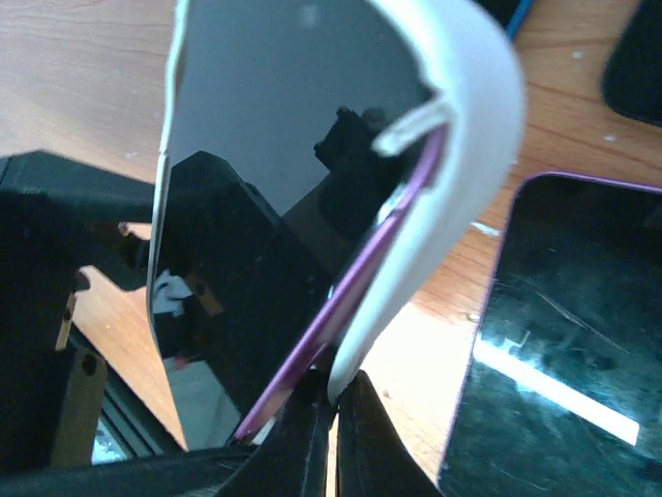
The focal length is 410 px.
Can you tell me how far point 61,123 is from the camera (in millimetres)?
391

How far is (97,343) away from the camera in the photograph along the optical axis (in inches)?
16.31

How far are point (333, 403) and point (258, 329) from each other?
29mm

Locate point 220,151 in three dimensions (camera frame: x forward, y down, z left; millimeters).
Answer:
(105, -25, 28)

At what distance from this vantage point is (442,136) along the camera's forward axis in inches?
3.04

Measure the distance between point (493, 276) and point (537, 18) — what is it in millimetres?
89

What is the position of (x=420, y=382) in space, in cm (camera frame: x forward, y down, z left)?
(18.1, 6.1, -4.0)

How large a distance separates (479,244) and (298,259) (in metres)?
0.090

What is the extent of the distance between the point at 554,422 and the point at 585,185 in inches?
3.24

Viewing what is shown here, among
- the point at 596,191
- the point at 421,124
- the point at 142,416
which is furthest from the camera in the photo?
the point at 142,416

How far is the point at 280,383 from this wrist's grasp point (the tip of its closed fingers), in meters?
0.013

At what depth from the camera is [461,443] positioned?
16.5cm

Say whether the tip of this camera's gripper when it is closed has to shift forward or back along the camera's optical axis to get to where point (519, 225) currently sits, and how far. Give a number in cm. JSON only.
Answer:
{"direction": "forward", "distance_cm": 4.3}

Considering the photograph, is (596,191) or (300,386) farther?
(596,191)

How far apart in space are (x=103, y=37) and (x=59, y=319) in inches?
10.54

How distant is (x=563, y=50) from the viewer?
0.427 feet

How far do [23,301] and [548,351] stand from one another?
0.174m

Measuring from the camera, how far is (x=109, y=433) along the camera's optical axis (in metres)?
0.421

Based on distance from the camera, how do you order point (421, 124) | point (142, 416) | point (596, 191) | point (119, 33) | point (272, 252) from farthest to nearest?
1. point (142, 416)
2. point (119, 33)
3. point (596, 191)
4. point (272, 252)
5. point (421, 124)

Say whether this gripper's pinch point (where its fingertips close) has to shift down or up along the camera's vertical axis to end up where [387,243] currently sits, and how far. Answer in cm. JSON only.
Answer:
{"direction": "up", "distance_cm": 3.3}

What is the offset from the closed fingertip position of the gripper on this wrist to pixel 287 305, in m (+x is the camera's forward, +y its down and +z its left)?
(0.001, -0.018, 0.012)

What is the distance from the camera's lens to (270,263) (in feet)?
0.330

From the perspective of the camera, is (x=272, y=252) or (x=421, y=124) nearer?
(x=421, y=124)

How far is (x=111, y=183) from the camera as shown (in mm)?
129

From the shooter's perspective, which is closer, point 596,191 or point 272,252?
point 272,252

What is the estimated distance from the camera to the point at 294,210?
0.312 feet

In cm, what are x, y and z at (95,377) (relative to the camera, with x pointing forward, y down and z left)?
(14.8, 4.8, 8.7)
